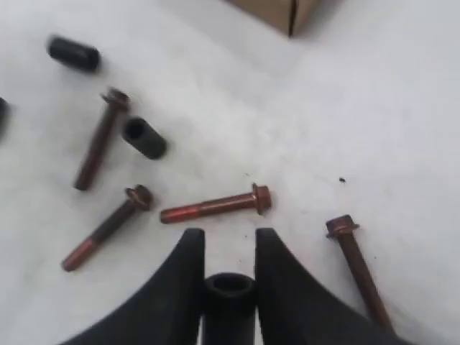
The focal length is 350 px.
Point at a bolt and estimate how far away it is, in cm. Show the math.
Location: (139, 197)
Edges: (67, 256), (148, 190)
Apparent size = √((148 - 67)² + (256 - 190)²) = 104 px
True size ≈ 6.8 cm
Depth = focal length × true size / apparent size = 350 × 6.8 / 104 = 22.9 cm
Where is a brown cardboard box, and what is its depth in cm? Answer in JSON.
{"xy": [288, 14], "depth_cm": 22.1}
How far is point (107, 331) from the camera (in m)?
0.063
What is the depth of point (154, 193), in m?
0.239
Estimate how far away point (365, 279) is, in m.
0.202
